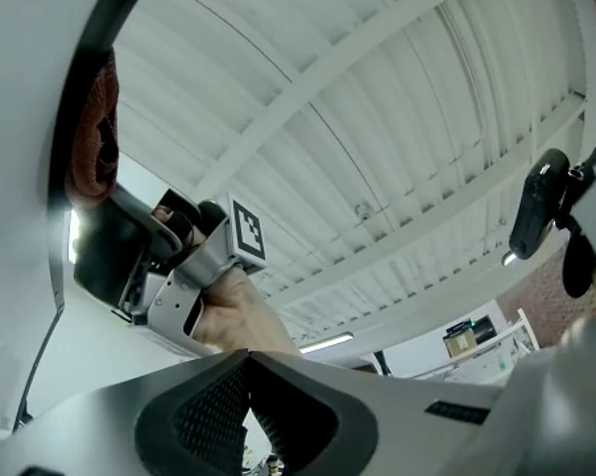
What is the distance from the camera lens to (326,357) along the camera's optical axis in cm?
362.0

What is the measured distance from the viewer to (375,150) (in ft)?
4.291

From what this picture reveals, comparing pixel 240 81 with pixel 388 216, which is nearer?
pixel 240 81

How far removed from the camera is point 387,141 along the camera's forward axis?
1268mm

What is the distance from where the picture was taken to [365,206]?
1.620 meters

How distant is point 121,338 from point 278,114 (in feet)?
9.132

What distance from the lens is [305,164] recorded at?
1.314 metres

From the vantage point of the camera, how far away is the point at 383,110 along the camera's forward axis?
1.120 metres

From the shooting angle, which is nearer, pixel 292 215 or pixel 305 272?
pixel 292 215

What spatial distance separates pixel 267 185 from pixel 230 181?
0.868 feet

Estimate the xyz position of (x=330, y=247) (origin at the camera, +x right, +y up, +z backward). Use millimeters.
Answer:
(306, -85, -1907)

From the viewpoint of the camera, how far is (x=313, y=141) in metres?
1.219

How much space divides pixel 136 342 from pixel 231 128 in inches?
101.90

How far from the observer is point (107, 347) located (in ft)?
4.601

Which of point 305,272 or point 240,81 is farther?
point 305,272

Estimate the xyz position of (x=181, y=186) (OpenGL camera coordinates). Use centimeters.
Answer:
(-83.7, 39.4, -127.1)

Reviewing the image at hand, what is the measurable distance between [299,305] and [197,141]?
2300mm
